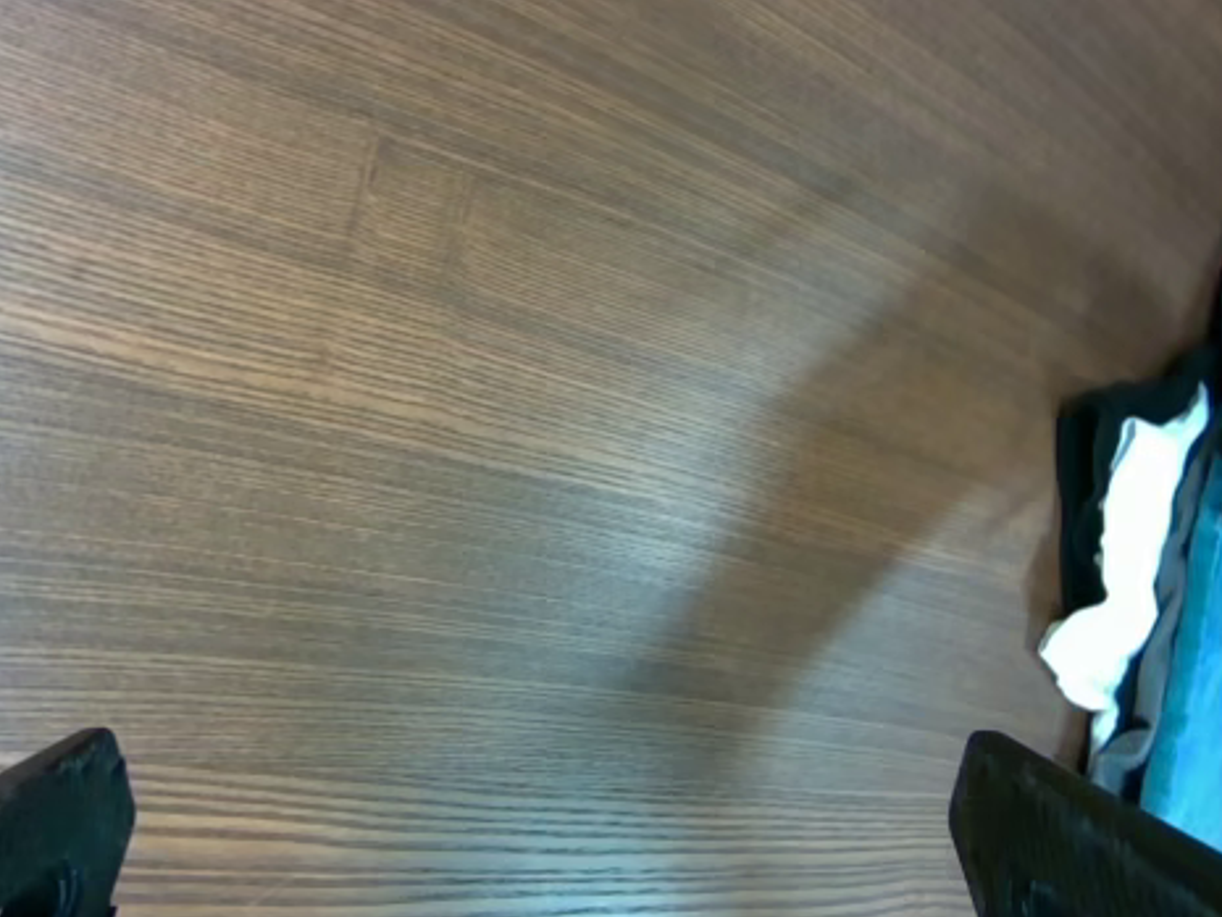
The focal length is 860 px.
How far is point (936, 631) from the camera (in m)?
0.442
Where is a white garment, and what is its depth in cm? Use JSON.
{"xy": [1091, 642], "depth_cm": 48.5}
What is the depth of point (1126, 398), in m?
0.476
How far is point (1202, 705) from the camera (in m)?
0.497
